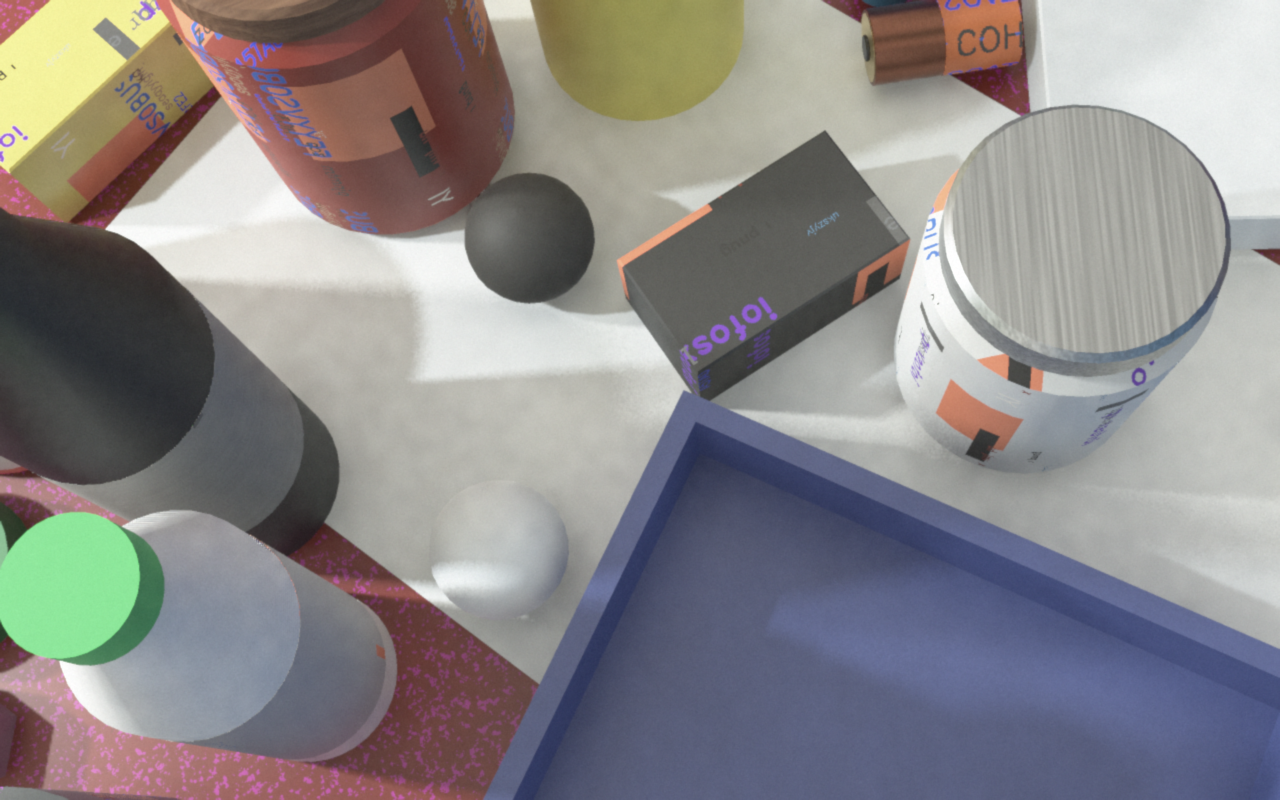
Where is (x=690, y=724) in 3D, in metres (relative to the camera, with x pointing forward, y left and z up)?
(0.433, -0.015, -0.099)

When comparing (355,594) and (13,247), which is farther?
(355,594)

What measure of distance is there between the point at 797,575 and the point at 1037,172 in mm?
149

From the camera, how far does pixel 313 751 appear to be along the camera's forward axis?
417 millimetres

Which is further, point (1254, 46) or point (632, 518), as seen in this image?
point (1254, 46)

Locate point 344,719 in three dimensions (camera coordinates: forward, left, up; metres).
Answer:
(0.409, 0.086, -0.093)

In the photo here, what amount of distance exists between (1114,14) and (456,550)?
10.92 inches

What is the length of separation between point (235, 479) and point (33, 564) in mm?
103

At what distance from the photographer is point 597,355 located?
47.3cm

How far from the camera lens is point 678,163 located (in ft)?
1.615

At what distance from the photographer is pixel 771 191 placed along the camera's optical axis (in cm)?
44.8

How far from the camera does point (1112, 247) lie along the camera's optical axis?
357 millimetres

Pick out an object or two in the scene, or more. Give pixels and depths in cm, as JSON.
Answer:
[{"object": "ball", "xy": [529, 238], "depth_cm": 44.3}, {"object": "jar", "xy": [1058, 286], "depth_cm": 35.5}]

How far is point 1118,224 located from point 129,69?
32.2 centimetres

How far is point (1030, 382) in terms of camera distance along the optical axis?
36.8 cm

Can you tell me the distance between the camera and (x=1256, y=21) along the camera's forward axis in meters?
0.463

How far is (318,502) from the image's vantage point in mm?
451
